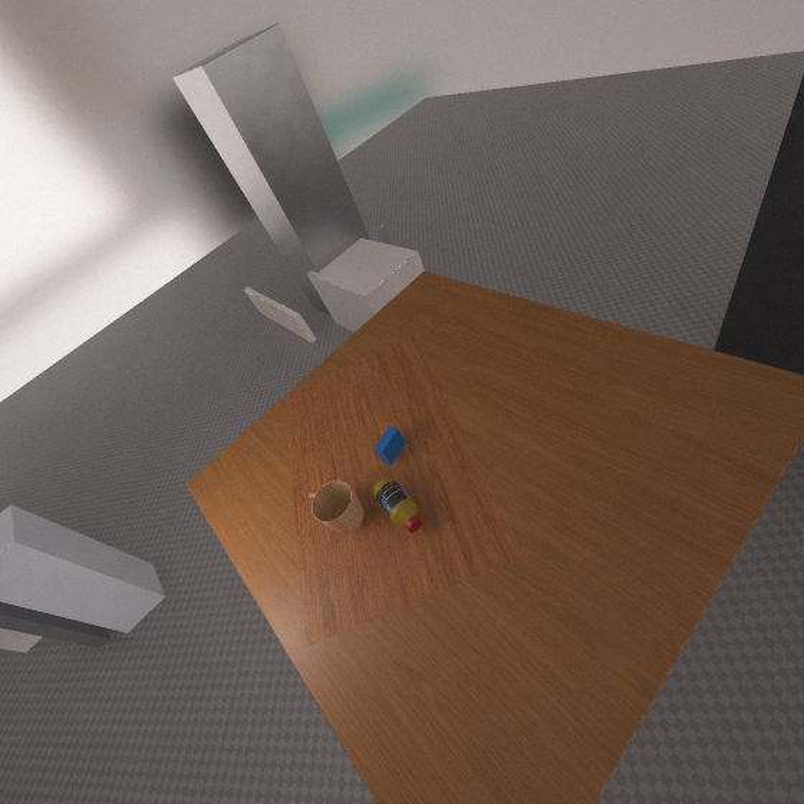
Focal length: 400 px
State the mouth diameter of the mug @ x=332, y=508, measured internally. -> About 8.5 centimeters
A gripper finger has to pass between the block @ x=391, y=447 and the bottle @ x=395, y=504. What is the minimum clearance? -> About 5.5 centimeters
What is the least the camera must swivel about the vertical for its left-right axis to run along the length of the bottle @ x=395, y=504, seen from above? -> About 54 deg
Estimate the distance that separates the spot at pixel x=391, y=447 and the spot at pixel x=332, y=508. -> About 18.1 centimeters
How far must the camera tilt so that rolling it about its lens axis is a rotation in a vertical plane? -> About 46 deg
